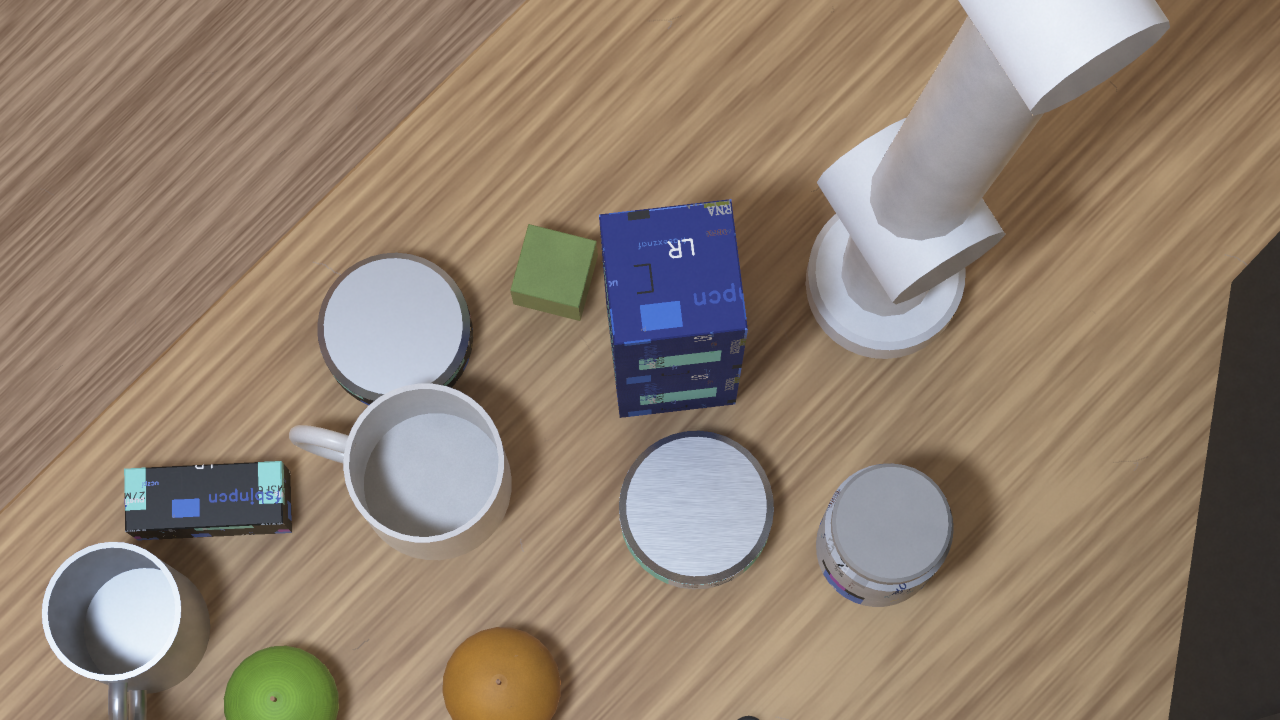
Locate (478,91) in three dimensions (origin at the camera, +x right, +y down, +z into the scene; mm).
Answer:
(-93, -154, 1691)

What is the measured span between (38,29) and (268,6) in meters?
0.194

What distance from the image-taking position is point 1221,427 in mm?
1617

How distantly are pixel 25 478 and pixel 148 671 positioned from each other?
0.911 m

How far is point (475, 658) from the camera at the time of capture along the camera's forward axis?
157.9 cm

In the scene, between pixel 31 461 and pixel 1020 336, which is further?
pixel 31 461

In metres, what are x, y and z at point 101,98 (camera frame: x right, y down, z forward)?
(-0.451, -0.219, 2.469)

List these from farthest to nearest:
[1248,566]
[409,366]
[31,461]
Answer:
[31,461] → [409,366] → [1248,566]

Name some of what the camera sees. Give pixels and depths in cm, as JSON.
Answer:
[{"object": "mug", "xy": [421, 469], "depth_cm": 164.8}, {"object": "block", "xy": [554, 272], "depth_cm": 163.2}]

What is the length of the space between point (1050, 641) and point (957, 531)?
79 mm

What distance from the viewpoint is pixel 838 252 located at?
163.7 centimetres

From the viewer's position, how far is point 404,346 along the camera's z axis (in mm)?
1629

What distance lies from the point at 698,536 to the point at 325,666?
8.46 inches

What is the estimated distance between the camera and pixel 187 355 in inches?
65.53

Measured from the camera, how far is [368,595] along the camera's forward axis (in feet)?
5.380

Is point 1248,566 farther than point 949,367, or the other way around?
point 949,367

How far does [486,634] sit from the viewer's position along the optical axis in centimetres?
159.1

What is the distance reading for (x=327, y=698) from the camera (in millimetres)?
1586
